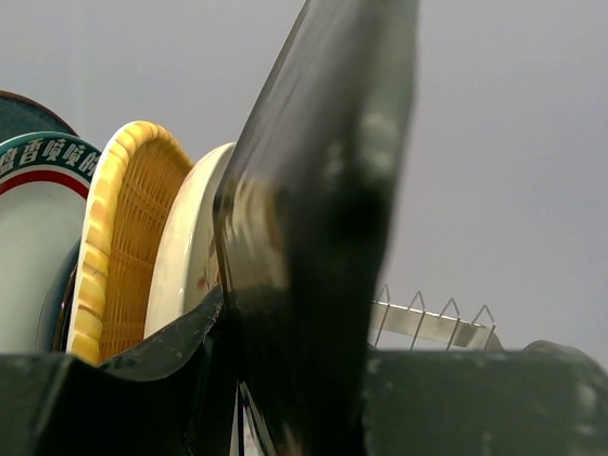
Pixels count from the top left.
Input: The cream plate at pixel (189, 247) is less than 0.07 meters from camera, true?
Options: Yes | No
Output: No
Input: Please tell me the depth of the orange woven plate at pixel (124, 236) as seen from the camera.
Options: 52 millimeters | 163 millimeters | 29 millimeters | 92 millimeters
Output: 163 millimeters
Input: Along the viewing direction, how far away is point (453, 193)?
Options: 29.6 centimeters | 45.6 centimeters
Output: 45.6 centimeters
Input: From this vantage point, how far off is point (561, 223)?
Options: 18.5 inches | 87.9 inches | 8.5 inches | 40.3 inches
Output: 18.5 inches
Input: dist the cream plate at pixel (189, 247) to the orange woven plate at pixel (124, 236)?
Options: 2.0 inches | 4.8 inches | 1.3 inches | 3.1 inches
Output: 1.3 inches
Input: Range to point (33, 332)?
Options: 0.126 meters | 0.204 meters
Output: 0.204 meters
